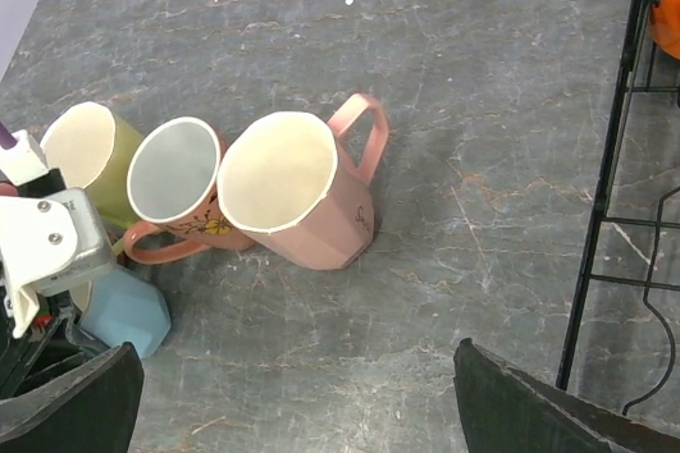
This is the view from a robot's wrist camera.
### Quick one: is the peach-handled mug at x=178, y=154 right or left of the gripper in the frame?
left

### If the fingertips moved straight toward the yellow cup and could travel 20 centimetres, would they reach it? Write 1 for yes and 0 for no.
0

